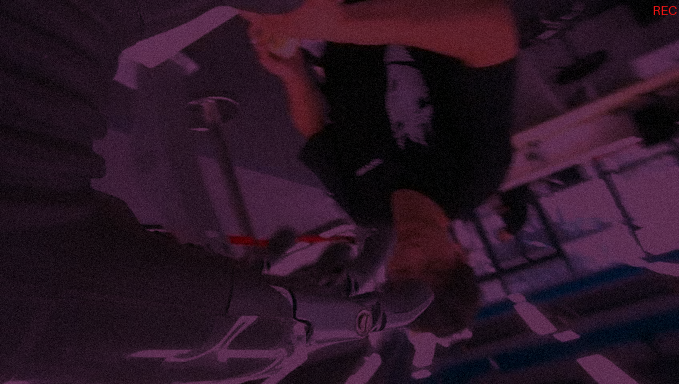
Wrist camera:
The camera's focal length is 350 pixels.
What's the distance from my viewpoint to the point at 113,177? ~2.4 m
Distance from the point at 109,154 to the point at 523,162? ~3.0 m
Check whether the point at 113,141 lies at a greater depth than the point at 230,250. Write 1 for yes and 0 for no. 1
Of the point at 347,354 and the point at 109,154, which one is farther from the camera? the point at 347,354
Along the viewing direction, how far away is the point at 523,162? ~2.8 m
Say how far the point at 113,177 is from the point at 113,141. ~0.5 m
